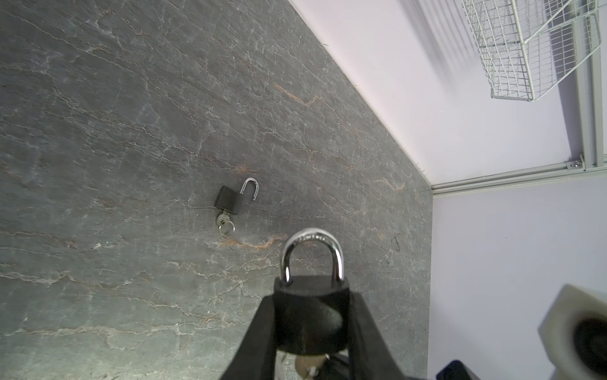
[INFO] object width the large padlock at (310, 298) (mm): 31
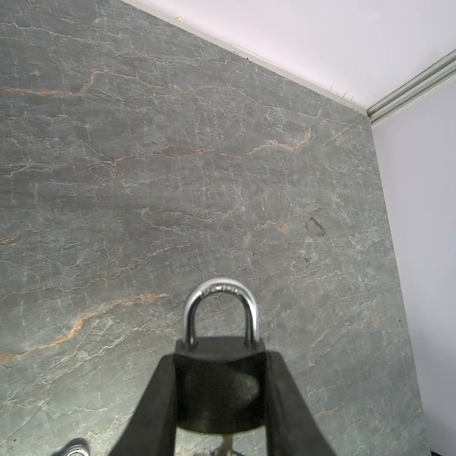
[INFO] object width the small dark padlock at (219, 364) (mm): 31
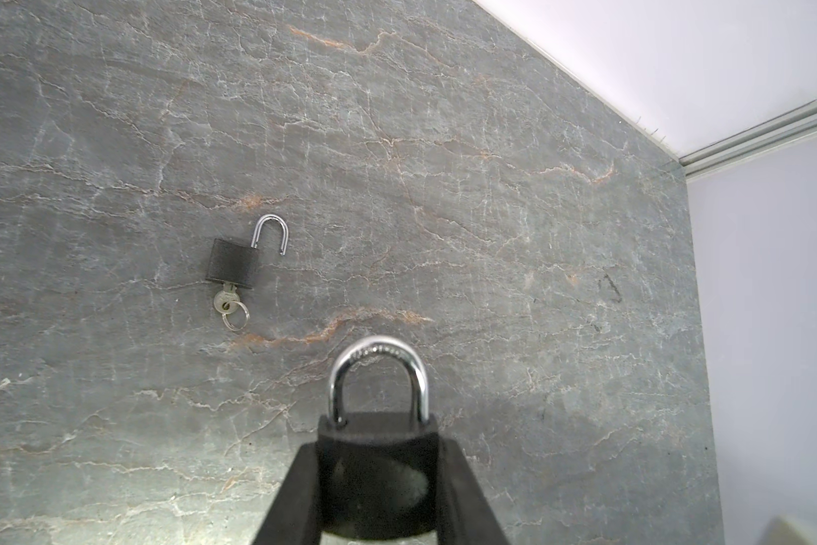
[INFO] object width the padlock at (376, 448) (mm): 31
